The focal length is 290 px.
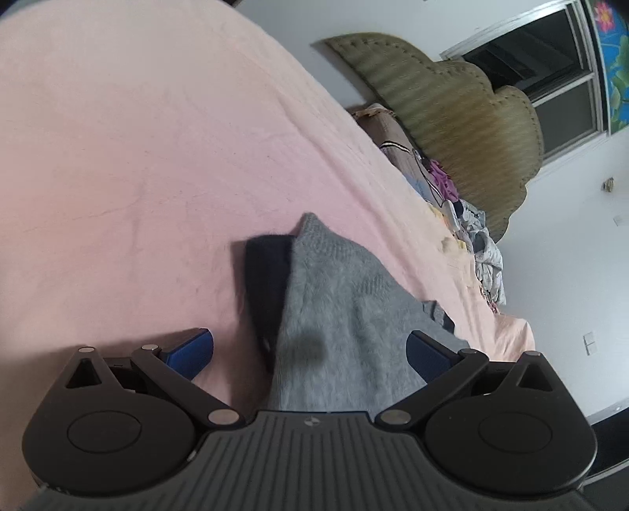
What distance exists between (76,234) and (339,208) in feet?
0.910

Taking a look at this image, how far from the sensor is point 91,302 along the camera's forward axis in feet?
0.354

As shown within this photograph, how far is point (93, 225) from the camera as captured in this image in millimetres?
120

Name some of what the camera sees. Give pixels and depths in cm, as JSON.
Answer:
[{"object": "pink bed sheet", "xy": [138, 157], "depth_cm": 15.4}]

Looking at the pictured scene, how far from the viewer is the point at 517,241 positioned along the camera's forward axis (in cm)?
224.0

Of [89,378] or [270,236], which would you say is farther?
[270,236]

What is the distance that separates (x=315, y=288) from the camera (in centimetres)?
20.4

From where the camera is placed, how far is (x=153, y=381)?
72 mm

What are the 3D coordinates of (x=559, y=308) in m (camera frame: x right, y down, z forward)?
(2.030, 0.359, 1.721)

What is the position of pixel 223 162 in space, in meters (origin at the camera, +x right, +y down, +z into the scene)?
(-0.069, -0.081, 0.215)

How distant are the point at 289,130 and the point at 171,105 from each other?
0.527 feet

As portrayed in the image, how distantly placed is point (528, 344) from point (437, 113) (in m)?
1.196

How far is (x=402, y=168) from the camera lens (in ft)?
3.301

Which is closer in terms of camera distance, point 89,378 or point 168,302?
point 89,378

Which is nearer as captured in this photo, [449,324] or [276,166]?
[276,166]

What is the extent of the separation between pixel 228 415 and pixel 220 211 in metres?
0.157

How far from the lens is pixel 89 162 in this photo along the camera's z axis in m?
0.125

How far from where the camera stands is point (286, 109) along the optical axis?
0.337 metres
